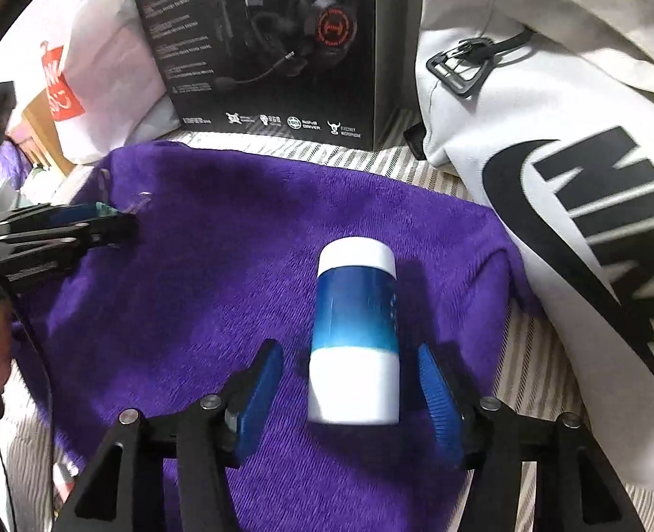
(1) How much is the distance from the point at 442,85 to the point at 425,295?
A: 114 millimetres
B: 32 millimetres
C: 61 millimetres
D: 214 millimetres
Solution: A
(2) The point at 299,224 and the point at 197,339: which of them is farther from the lens?
A: the point at 197,339
B: the point at 299,224
Solution: B
(3) Check if the point at 286,433 is closer to camera than the point at 123,189.
A: Yes
B: No
Solution: A
(4) distance from camera to the point at 442,85?
A: 222 millimetres
B: 126 millimetres
Solution: B
(5) What's the distance from my viewpoint to the point at 426,246?
A: 250 millimetres
B: 141 millimetres
C: 79 millimetres
D: 44 millimetres
Solution: B
